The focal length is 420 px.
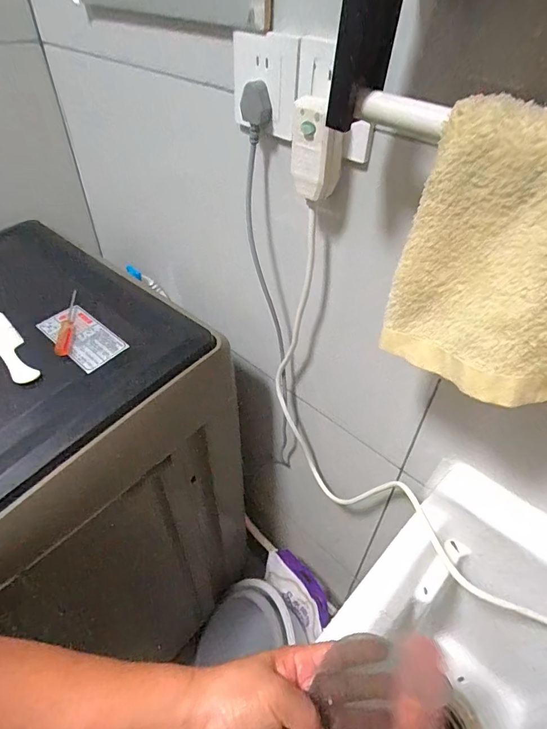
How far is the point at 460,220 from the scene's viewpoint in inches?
10.92

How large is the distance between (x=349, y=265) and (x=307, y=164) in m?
0.133

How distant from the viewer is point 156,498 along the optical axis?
58.4 cm

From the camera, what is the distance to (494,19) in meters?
0.327

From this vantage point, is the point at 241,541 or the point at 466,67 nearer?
the point at 466,67

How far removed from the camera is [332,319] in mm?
554

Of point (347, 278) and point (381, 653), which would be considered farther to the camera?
point (347, 278)

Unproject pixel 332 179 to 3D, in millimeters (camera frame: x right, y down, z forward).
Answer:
(57, -179, 410)

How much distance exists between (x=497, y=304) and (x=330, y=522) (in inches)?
30.49

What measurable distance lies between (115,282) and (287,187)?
31.4 centimetres

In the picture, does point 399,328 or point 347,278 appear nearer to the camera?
point 399,328

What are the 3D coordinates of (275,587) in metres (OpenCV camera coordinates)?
(0.005, 0.515, 0.980)

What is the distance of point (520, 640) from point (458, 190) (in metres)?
0.555

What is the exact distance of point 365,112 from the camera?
0.305m

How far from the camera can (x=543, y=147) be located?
23.4 cm

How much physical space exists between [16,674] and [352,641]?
245 millimetres

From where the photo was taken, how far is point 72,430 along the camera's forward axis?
464 millimetres

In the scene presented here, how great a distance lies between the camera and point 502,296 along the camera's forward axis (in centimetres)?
27.1

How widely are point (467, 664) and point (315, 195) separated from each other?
26.02 inches

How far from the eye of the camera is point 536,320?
0.849 ft

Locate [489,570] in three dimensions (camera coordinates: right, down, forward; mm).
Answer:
(255, 243, 502)

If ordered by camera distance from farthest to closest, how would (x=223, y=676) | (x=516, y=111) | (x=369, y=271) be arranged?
(x=369, y=271)
(x=223, y=676)
(x=516, y=111)

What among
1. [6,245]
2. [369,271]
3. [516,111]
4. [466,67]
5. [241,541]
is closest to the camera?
[516,111]
